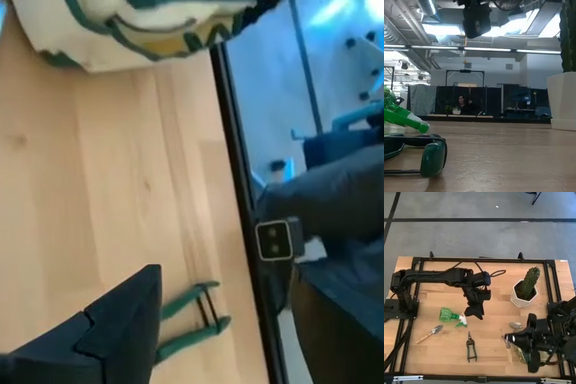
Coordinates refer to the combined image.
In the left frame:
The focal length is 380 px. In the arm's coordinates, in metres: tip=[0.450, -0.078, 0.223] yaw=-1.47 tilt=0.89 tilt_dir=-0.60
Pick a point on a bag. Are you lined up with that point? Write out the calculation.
Bag: at (128, 28)
Going straight down, the gripper lands at: (17, 309)
Offset right in the picture: about 0.024 m
Offset up in the picture: about 0.189 m
Picture right, in the arm's axes = (cos(yaw), sin(yaw)) = (cos(-1.47), sin(-1.47)) = (0.101, -0.995)
Picture up, in the arm's axes = (-sin(yaw), cos(yaw)) = (0.995, 0.101)
Move = offset right * picture right + offset up * picture up = 0.024 * (0.101, -0.995) + 0.189 * (0.995, 0.101) = (0.190, -0.005) m
Goal = tip + move = (0.450, -0.078) + (0.190, -0.005) = (0.640, -0.083) m
Length of the move = sqrt(0.190^2 + (-0.005)^2) = 0.190 m
Lined up (within 0.02 m)? 0.190 >= 0.02, so no
